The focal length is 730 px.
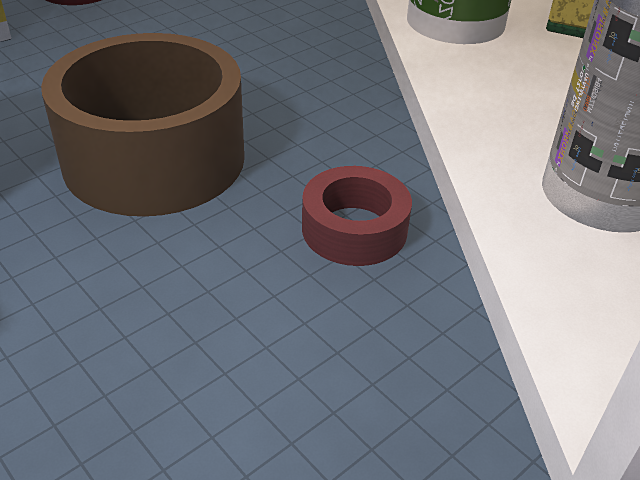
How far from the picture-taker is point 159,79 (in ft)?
1.302

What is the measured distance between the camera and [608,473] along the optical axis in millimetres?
212

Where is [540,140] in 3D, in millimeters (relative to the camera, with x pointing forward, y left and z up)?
(380, -114, 52)

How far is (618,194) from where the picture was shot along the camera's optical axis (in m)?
0.314

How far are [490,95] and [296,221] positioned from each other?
14.3 cm

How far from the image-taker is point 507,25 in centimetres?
47.9

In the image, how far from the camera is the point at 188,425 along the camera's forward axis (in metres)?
0.265

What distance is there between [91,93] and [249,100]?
0.093m

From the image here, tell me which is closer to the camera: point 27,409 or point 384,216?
point 27,409

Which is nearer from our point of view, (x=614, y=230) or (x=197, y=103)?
(x=614, y=230)

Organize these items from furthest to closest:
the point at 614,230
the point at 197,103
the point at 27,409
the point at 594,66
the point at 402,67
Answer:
the point at 402,67, the point at 197,103, the point at 614,230, the point at 594,66, the point at 27,409

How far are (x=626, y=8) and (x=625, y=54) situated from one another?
0.017m

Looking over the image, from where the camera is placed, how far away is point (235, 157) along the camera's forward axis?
36.6 centimetres

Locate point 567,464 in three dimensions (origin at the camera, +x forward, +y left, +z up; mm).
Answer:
(240, -81, -73)

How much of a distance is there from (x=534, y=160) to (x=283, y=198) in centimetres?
12.7

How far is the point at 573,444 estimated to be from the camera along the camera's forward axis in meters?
0.245

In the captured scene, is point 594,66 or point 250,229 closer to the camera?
point 594,66

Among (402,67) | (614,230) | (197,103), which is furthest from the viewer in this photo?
(402,67)

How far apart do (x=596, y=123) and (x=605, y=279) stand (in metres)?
0.065

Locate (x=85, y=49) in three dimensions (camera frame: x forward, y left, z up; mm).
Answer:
(372, 119, 97)

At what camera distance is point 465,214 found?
1.093ft

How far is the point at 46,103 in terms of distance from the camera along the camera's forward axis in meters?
0.333

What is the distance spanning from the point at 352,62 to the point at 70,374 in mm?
277
